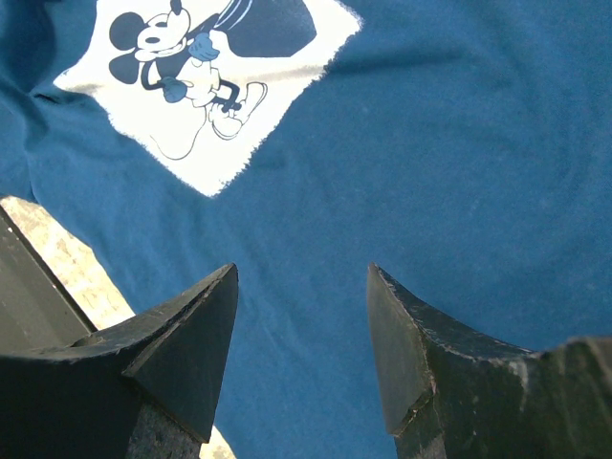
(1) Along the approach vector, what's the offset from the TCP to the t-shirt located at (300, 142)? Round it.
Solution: 0.12 meters
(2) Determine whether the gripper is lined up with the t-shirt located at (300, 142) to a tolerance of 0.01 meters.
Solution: No
